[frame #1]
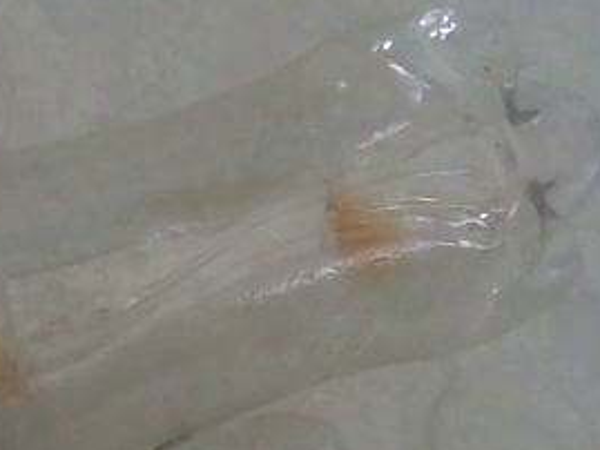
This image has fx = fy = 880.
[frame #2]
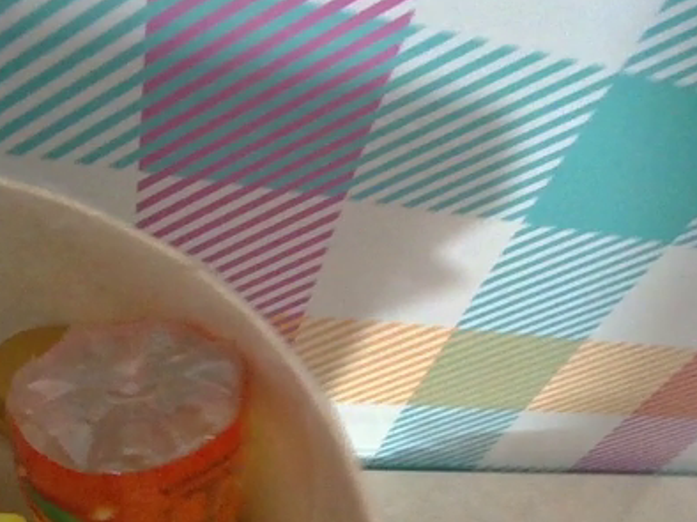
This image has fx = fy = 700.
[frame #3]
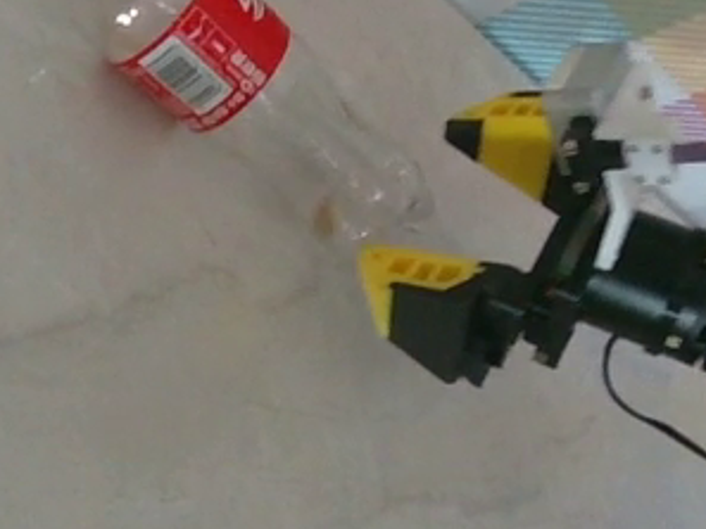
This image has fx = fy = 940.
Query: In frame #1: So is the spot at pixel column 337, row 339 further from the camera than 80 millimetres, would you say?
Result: yep
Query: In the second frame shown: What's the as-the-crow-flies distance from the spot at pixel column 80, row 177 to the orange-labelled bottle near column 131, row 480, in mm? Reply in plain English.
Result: That's roughly 157 millimetres.
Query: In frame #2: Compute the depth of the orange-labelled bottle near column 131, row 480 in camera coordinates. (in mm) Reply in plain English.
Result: Roughly 168 millimetres from the viewpoint.
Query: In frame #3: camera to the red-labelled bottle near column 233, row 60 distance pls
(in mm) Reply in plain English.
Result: Looks like 368 millimetres.
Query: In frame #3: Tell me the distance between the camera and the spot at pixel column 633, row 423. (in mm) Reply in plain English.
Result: I'd say 693 millimetres.
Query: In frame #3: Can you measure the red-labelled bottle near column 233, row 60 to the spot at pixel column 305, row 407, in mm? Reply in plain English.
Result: Roughly 161 millimetres in a straight line.
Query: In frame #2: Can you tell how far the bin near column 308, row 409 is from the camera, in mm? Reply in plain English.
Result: Its depth is about 184 millimetres.
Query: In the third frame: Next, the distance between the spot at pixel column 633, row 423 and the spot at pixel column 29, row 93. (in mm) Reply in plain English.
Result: It's about 507 millimetres.
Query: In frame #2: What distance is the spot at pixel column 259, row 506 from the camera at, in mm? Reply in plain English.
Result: Roughly 226 millimetres.
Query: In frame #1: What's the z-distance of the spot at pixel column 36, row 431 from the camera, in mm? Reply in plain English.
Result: It's roughly 126 millimetres from the lens.
